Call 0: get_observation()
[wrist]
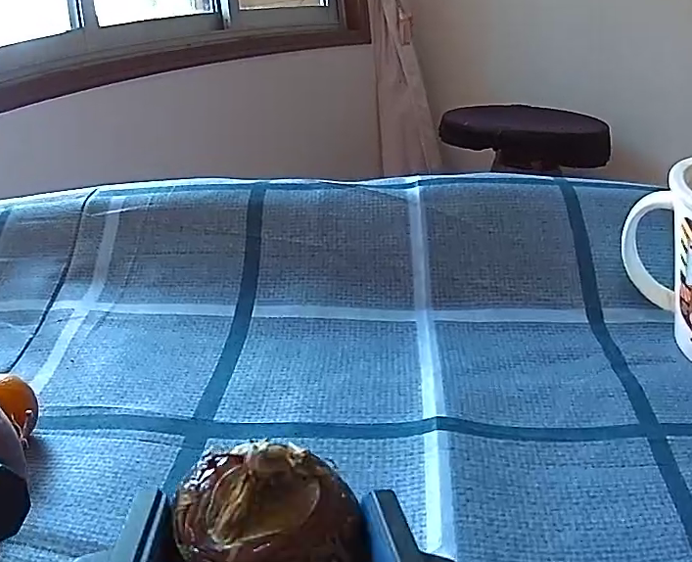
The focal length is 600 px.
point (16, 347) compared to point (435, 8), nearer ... point (16, 347)
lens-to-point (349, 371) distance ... 29.6 centimeters
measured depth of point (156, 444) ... 24.8 centimeters
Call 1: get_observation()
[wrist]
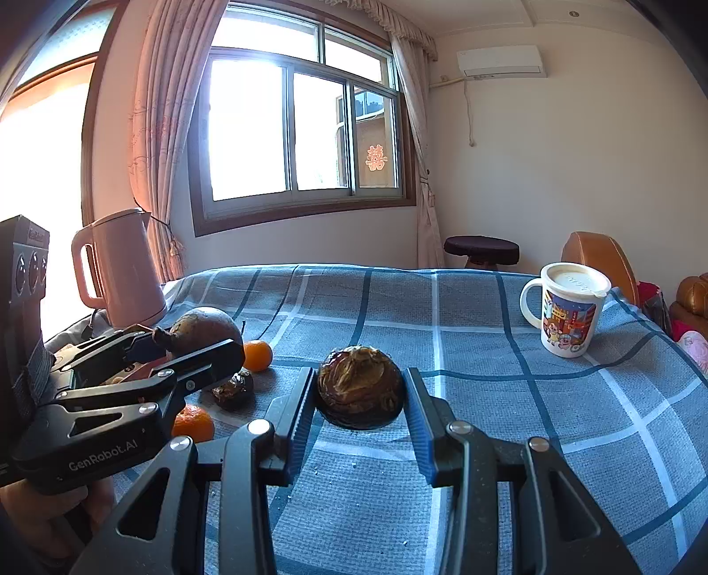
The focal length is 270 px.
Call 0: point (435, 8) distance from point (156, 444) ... 247.3 centimeters
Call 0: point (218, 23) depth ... 174.6 centimeters
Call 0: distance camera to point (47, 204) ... 41.9 centimeters
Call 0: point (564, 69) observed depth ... 217.3 centimeters
